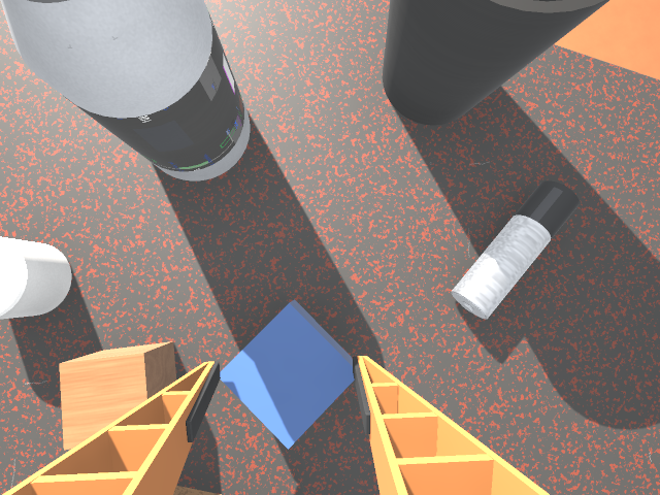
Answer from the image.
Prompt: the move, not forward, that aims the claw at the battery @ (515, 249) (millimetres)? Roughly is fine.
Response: 93 millimeters to the right; 33 millimeters up

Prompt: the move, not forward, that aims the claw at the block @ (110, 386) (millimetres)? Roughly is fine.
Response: 63 millimeters to the left; 10 millimeters down

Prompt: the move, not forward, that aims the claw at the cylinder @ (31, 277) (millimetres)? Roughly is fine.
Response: 96 millimeters to the left; 26 millimeters up

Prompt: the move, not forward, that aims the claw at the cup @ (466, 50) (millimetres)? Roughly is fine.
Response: 55 millimeters to the right; 101 millimeters up

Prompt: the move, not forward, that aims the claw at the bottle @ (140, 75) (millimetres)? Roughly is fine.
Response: 34 millimeters to the left; 89 millimeters up

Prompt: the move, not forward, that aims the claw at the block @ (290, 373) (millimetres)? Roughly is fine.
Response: 1 millimeter to the right; 4 millimeters down

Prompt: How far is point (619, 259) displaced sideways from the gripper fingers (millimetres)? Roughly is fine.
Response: 152 millimeters to the right

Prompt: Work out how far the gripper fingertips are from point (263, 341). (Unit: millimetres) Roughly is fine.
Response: approx. 12 millimeters

